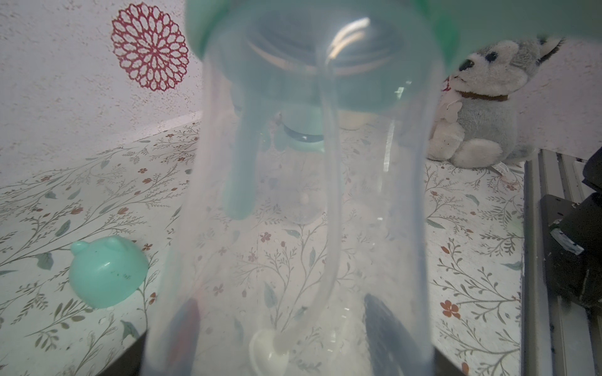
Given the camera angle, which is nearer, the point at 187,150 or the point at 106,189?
the point at 106,189

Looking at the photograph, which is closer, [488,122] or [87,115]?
[488,122]

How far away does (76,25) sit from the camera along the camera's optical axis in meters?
0.387

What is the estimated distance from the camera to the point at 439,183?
380 millimetres

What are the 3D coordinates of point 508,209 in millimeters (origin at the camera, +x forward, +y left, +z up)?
(333, -352, -35)

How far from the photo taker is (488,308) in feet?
0.742

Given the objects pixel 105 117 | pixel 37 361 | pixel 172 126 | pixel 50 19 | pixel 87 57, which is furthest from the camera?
pixel 172 126

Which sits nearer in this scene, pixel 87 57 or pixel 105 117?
pixel 87 57

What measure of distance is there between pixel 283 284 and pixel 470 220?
294 millimetres

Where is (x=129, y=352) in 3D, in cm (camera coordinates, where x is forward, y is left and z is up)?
(6.6, 4.9, -4.9)

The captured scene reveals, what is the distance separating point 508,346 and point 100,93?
2.416 feet

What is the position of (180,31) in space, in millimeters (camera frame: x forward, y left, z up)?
(509, 254, 349)

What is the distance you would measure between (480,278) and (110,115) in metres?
0.717

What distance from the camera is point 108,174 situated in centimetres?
41.1

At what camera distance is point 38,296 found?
0.239m

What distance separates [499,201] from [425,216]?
13.9cm

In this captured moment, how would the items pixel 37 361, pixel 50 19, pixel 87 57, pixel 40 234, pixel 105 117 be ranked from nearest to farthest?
pixel 37 361 → pixel 40 234 → pixel 50 19 → pixel 87 57 → pixel 105 117

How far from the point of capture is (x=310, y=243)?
293mm

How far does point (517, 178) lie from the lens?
386 millimetres

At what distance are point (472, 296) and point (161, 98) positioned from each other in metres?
0.688

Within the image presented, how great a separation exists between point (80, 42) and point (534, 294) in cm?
78.3

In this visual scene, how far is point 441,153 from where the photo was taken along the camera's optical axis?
41.6 centimetres

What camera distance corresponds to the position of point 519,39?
30.7 centimetres
